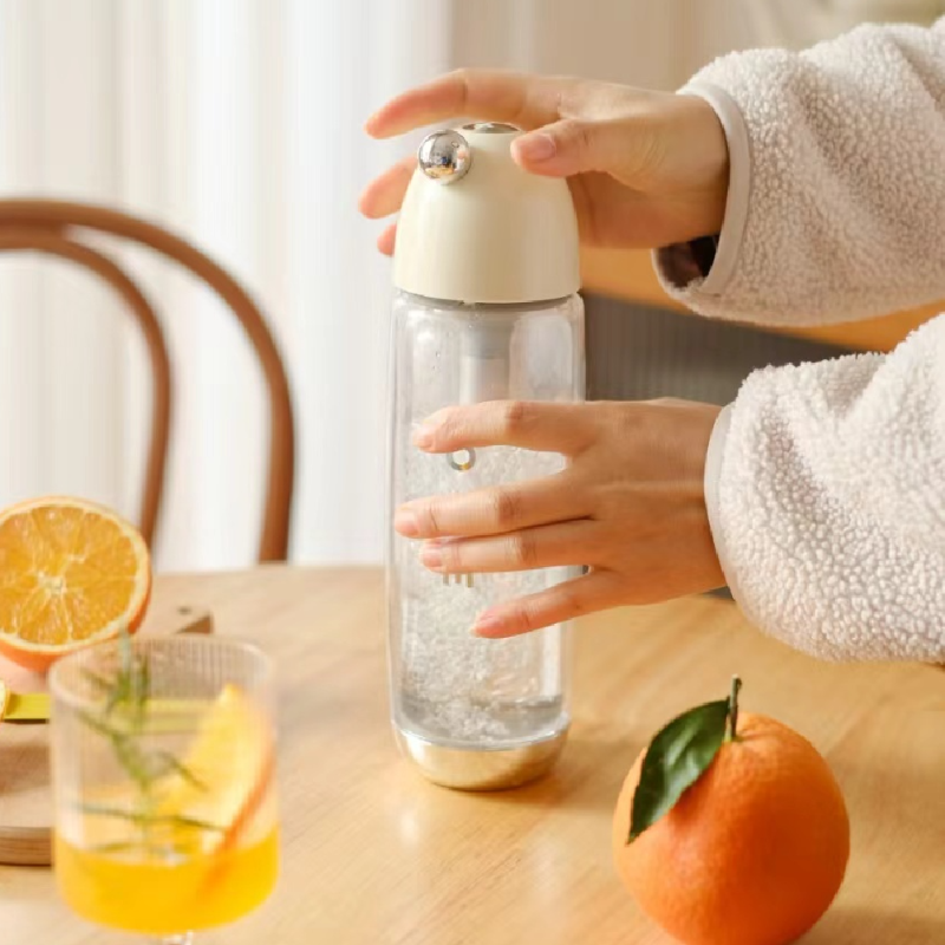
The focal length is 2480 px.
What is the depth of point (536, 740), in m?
1.13
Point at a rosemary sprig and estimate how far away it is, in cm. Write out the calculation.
Pixel: (135, 747)
Edges: (118, 638), (163, 848)
Size in pixels = sqrt((163 - 118)**2 + (848 - 638)**2) = 215 px
Physical size ~ 7.6 cm
Depth = focal length * physical size / size in pixels = 2480 * 7.6 / 215 = 87.7 cm
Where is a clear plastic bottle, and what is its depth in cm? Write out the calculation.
Pixel: (436, 371)
Edges: (469, 787), (488, 130)
Size in pixels = sqrt((488 - 469)**2 + (787 - 130)**2) = 657 px
Physical size ~ 29.9 cm
Depth = focal length * physical size / size in pixels = 2480 * 29.9 / 657 = 112.9 cm
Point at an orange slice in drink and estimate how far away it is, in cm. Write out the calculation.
Pixel: (221, 774)
Edges: (194, 852), (247, 697)
Size in pixels = sqrt((247 - 194)**2 + (852 - 697)**2) = 164 px
Physical size ~ 5.9 cm
Depth = focal length * physical size / size in pixels = 2480 * 5.9 / 164 = 89.2 cm
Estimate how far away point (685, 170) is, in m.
1.18
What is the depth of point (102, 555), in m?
1.20
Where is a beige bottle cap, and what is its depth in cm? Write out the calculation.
Pixel: (483, 225)
Edges: (415, 170), (575, 291)
Size in pixels = sqrt((575 - 415)**2 + (291 - 170)**2) = 201 px
Physical size ~ 8.6 cm
Depth = focal length * physical size / size in pixels = 2480 * 8.6 / 201 = 106.1 cm
